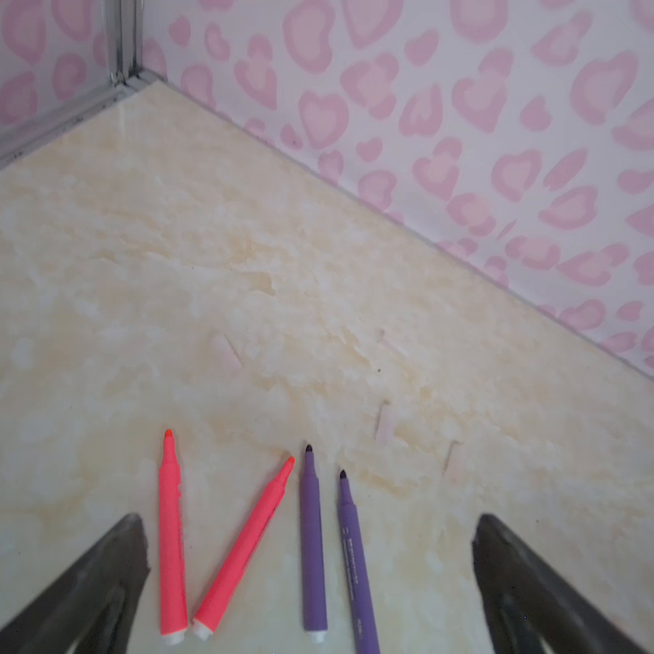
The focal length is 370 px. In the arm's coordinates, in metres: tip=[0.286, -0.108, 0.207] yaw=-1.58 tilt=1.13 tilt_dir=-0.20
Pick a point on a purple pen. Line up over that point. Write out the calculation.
Purple pen: pixel (364, 628)
Spot straight below the gripper: (190, 584)
Error right in the image ≈ 0.120 m
Error up in the image ≈ -0.023 m
Image right, in the arm's axes = (cos(yaw), sin(yaw)) = (cos(-1.58), sin(-1.58)) = (-0.009, -1.000)
Image up, in the arm's axes = (-sin(yaw), cos(yaw)) = (1.000, -0.009)
Move = error right × image right + error up × image up = 0.120 × (-0.009, -1.000) + (-0.023) × (1.000, -0.009) = (-0.024, -0.120) m
Target = tip + move = (0.286, -0.108) + (-0.024, -0.120) = (0.262, -0.228) m
Length of the move = √((-0.024)² + (-0.120)²) = 0.122 m
Lined up before the move (within 0.02 m)? 0.122 ≥ 0.02, so no
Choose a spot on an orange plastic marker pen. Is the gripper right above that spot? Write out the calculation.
Orange plastic marker pen: pixel (219, 595)
Spot straight below the gripper: (190, 584)
Error right in the image ≈ 0.017 m
Error up in the image ≈ -0.006 m
Image right, in the arm's axes = (cos(yaw), sin(yaw)) = (cos(-1.58), sin(-1.58)) = (-0.009, -1.000)
Image up, in the arm's axes = (-sin(yaw), cos(yaw)) = (1.000, -0.009)
Move = error right × image right + error up × image up = 0.017 × (-0.009, -1.000) + (-0.006) × (1.000, -0.009) = (-0.006, -0.017) m
Target = tip + move = (0.286, -0.108) + (-0.006, -0.017) = (0.280, -0.125) m
Length of the move = √((-0.006)² + (-0.017)²) = 0.018 m
Lined up (within 0.02 m)? 0.018 < 0.02, so yes
